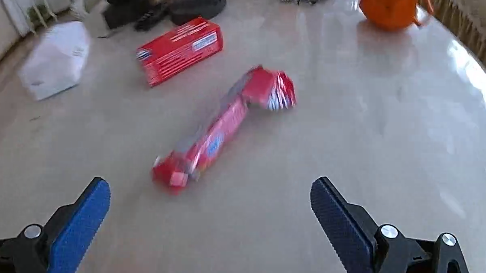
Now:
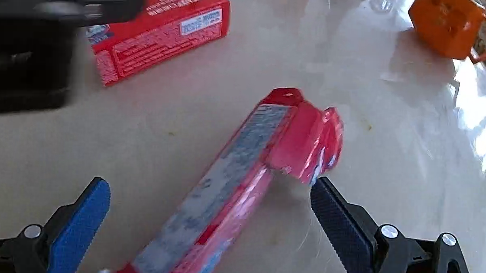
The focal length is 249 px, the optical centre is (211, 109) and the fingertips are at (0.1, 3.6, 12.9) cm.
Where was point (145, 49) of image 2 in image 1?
[174, 61]
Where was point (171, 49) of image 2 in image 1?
[189, 60]
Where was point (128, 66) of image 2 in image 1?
[165, 72]
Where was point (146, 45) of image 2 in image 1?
[174, 58]
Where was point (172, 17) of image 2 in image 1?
[187, 40]
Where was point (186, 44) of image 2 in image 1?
[198, 56]
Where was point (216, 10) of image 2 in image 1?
[212, 33]
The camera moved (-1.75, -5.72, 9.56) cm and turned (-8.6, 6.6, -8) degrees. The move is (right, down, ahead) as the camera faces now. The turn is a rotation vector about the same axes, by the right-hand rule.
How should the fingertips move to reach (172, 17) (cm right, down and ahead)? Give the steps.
Same point in image 1: (187, 40)
Lens distortion: too large to triangulate
Estimated depth ≈ 15.6 cm
Right of the camera ≈ -2.6 cm
Down from the camera ≈ -6.1 cm
Offset = (right, down, depth) - fingertips = (-2.6, -6.1, 15.6) - (0.1, 3.6, 12.9) = (-2.7, -9.7, 2.7) cm
Would closing now pinch that exact spot? no
